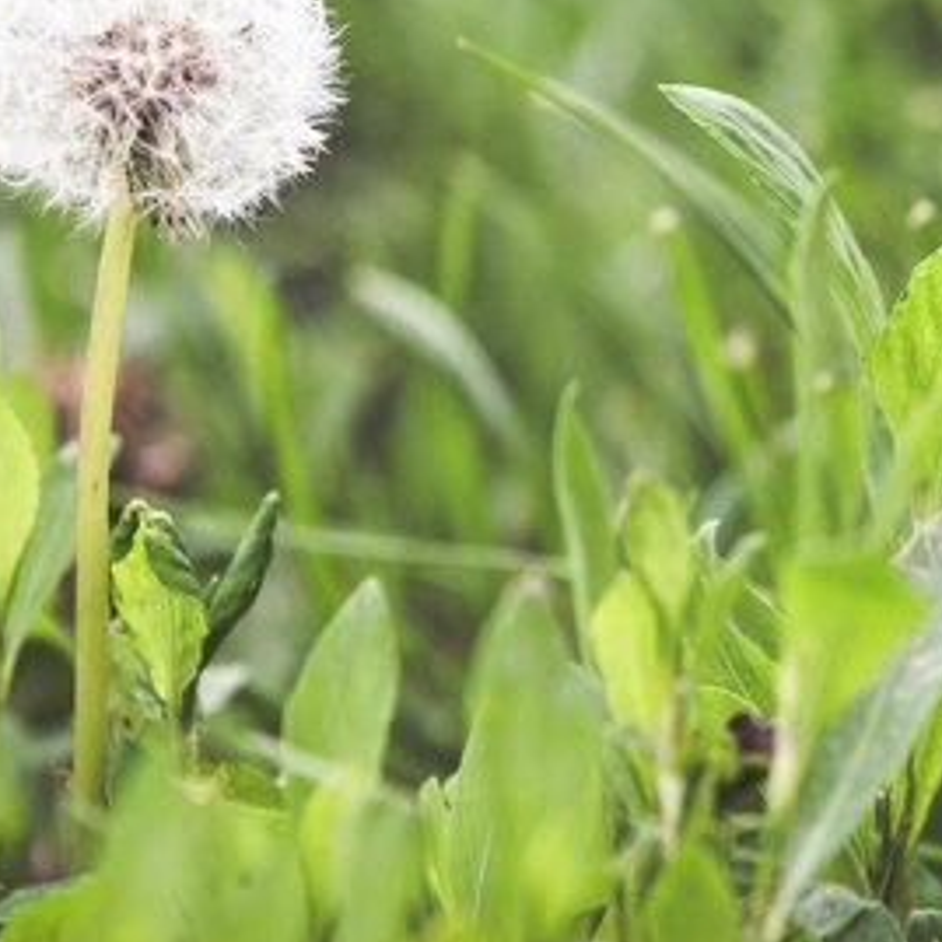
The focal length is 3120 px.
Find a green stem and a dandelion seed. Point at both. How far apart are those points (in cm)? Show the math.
Green stem: at (99, 520), depth ≈ 31.9 cm
Dandelion seed: at (131, 138), depth ≈ 31.7 cm
Difference in the image plane ≈ 3.9 cm
Depth difference = 31.9 − 31.7 = 0.2 cm
Straight-line distance = √(difference in the image plane² + depth difference²) = √(3.9² + 0.2²) = 3.9 cm
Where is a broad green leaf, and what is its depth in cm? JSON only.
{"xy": [887, 705], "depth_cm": 30.2}
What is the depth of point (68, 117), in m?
0.319
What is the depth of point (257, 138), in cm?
32.6
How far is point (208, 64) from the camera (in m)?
0.323
